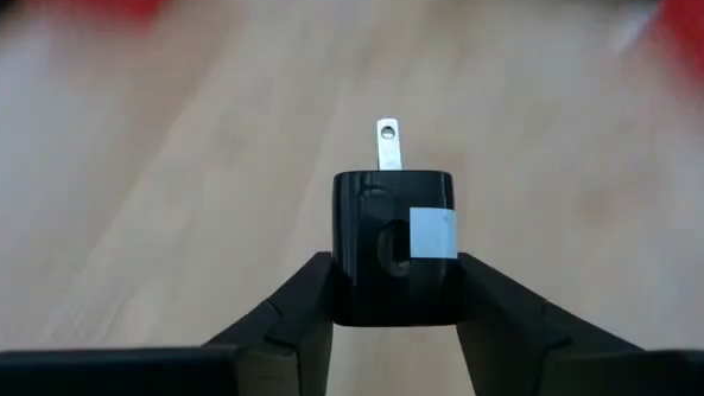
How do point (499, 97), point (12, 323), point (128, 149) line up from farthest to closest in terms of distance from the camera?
point (499, 97), point (128, 149), point (12, 323)

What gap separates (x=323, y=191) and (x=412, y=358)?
0.099 meters

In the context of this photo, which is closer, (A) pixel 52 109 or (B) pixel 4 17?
(A) pixel 52 109

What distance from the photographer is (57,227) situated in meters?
0.192

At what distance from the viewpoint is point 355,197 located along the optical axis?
0.096m

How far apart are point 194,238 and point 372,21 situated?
0.216 m

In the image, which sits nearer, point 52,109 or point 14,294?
point 14,294

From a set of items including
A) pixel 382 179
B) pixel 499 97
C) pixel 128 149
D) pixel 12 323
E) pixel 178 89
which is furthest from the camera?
pixel 499 97

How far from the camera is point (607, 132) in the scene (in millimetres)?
266

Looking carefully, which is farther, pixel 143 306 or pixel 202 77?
pixel 202 77

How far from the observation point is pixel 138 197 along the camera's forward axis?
0.205m

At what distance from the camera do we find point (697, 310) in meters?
0.202

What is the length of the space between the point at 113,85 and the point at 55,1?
0.337ft

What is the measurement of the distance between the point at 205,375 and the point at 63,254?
19.6 centimetres

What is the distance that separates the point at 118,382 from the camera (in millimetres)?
36

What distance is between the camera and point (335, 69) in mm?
271

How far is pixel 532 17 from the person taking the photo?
32.9 centimetres

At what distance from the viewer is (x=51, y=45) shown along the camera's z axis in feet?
0.842

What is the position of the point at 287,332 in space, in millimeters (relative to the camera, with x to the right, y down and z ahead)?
(-11, 22, 64)

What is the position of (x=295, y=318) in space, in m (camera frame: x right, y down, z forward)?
(-0.010, 0.022, 0.069)

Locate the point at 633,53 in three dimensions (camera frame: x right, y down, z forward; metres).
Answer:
(0.236, -0.121, 0.317)

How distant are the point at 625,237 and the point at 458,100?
0.133m
